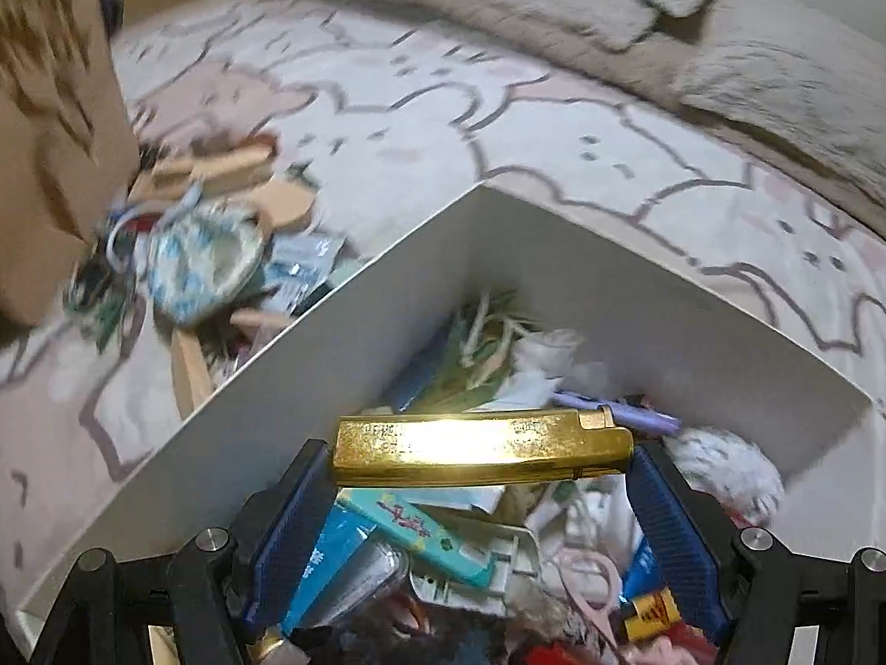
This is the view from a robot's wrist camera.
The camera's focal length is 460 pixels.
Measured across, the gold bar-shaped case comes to 2 cm.
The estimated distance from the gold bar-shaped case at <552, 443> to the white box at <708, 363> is 17 cm.
